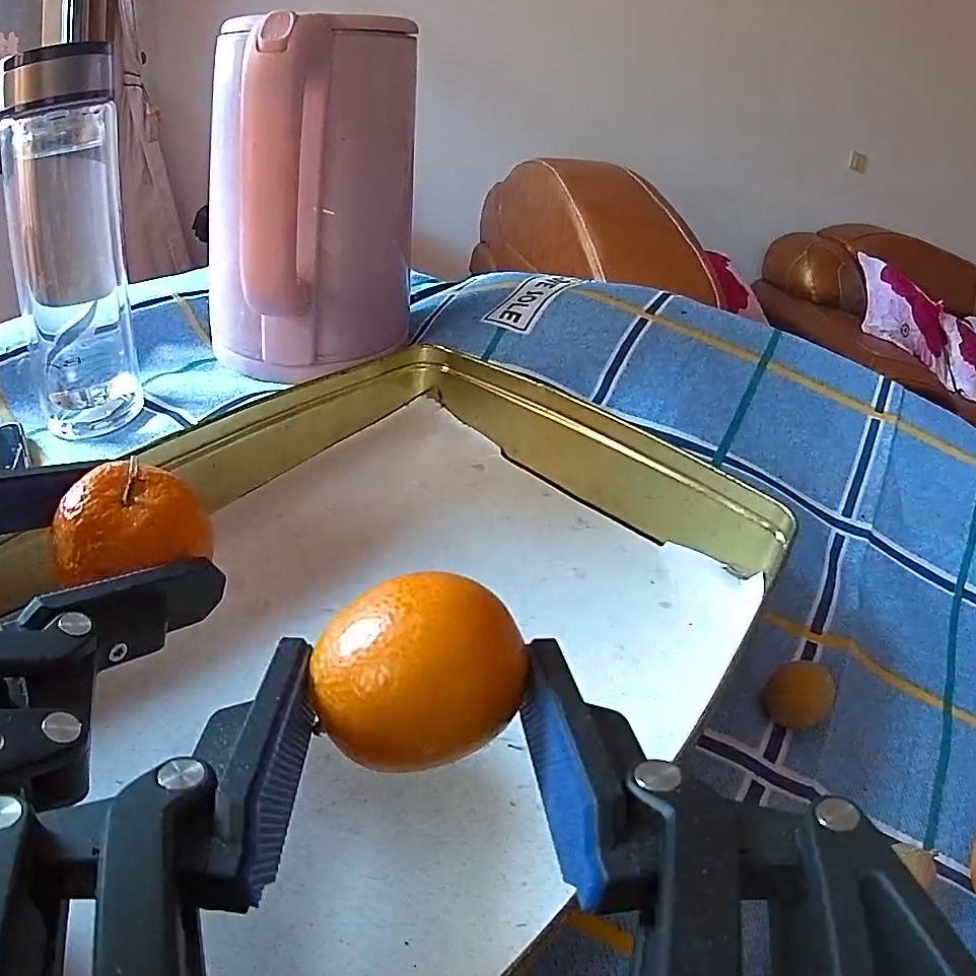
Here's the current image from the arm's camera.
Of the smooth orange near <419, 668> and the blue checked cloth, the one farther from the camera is the blue checked cloth.
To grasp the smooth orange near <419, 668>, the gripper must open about 3.8 cm.
